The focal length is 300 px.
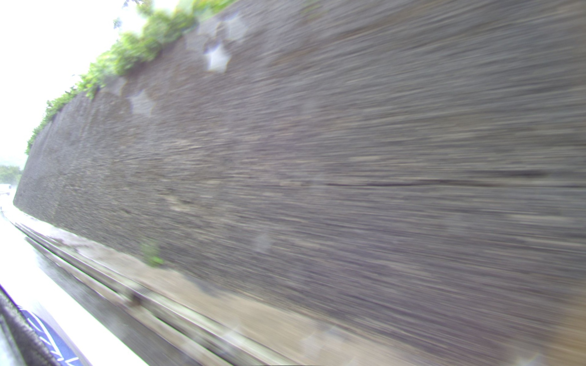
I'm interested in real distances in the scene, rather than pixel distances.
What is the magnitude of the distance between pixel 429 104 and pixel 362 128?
659mm

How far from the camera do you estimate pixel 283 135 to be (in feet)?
12.9

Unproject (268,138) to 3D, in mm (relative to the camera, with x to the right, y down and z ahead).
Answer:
(-263, -570, 4054)

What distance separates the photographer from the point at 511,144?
230 cm

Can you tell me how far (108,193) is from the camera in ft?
25.2

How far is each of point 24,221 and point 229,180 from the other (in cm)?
1337

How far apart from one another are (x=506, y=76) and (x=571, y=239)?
49.1 inches

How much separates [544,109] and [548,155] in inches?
12.9

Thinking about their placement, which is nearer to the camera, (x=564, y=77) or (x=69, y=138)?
(x=564, y=77)

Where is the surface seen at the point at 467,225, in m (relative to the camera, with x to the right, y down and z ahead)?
(1.34, 0.32, 2.28)

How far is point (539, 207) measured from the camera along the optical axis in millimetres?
2042

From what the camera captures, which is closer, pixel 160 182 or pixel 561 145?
pixel 561 145

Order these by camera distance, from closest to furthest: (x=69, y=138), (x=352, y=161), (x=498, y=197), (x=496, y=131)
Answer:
(x=498, y=197), (x=496, y=131), (x=352, y=161), (x=69, y=138)

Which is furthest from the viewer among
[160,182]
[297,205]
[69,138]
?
[69,138]

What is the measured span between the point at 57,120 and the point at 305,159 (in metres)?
19.9

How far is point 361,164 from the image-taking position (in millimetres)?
3068

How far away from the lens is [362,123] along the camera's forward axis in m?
3.12

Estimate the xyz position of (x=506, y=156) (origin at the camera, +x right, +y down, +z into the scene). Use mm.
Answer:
(1632, -184, 2281)

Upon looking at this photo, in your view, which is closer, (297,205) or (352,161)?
(352,161)

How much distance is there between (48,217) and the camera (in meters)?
11.8

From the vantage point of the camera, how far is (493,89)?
2.37 metres

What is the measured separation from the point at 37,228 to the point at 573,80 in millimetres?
13778

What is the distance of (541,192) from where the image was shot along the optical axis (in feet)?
6.80
